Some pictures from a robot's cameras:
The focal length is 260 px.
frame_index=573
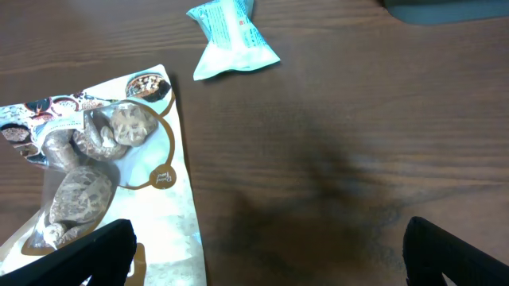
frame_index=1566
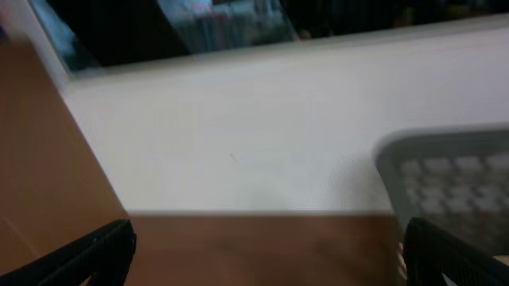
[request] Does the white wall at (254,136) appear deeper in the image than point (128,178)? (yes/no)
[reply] no
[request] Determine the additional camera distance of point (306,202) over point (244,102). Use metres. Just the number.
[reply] 0.096
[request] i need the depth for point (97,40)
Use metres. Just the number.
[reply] 0.597
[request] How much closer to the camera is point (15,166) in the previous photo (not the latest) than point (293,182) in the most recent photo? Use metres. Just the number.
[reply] 0.313
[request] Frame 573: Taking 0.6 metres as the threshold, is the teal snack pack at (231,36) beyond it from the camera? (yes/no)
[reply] no
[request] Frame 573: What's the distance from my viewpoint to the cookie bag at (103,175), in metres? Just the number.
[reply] 0.220
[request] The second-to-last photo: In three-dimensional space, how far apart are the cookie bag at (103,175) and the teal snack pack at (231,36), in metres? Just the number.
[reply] 0.176
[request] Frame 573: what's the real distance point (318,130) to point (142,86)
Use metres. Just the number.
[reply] 0.179
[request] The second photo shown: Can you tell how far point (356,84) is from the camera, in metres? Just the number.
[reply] 0.463
